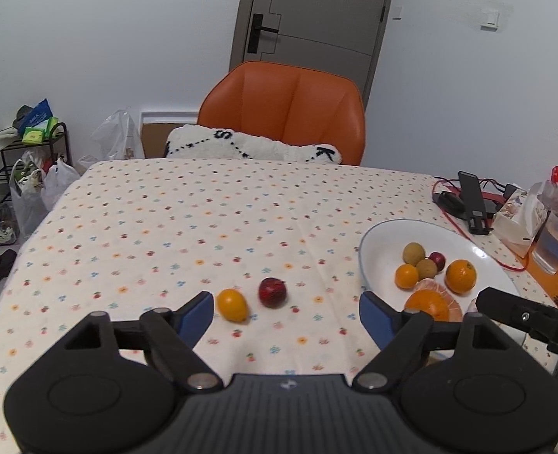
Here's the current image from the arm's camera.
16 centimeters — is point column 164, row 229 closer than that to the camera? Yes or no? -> no
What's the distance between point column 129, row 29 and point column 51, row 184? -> 92.1 centimeters
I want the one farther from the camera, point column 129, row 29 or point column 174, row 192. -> point column 129, row 29
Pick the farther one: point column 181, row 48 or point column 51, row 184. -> point column 181, row 48
